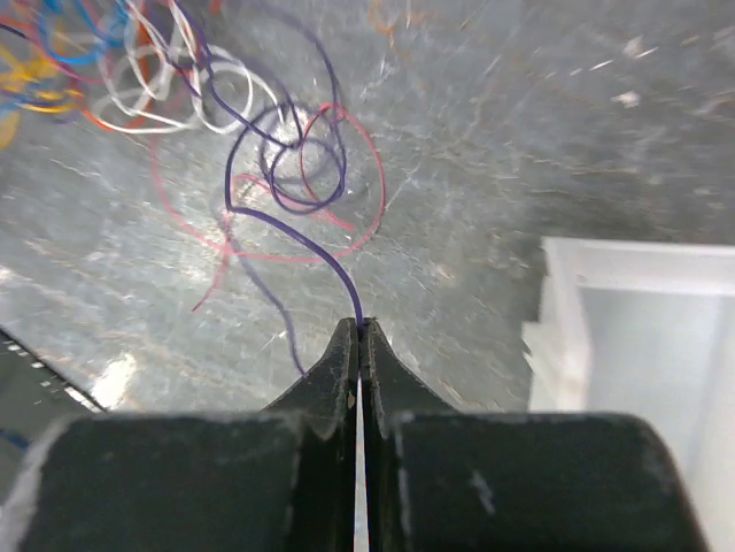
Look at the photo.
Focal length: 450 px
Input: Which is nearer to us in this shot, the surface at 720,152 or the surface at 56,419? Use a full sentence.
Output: Comparing the surface at 720,152 with the surface at 56,419, the nearer to the camera is the surface at 720,152.
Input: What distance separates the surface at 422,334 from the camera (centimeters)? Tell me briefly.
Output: The scene depth at the surface at 422,334 is 27.0 centimeters.
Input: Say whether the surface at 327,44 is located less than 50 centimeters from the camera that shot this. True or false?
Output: true
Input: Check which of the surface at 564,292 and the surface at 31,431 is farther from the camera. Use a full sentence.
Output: Seen from the camera, of the surface at 564,292 and the surface at 31,431 the further one is the surface at 31,431.
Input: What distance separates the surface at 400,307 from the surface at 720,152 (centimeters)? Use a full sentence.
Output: In the real scene, the surface at 400,307 and the surface at 720,152 are separated by 19.0 centimeters, point to point.
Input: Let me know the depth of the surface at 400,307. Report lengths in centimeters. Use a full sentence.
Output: The surface at 400,307 lies at roughly 26.8 centimeters from the camera.
